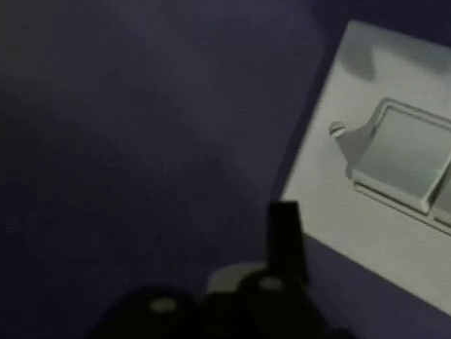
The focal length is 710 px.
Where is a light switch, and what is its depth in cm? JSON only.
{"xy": [398, 168], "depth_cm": 23.9}
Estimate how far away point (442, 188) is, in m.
0.230
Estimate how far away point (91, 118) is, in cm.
34.8
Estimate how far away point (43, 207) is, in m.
0.365
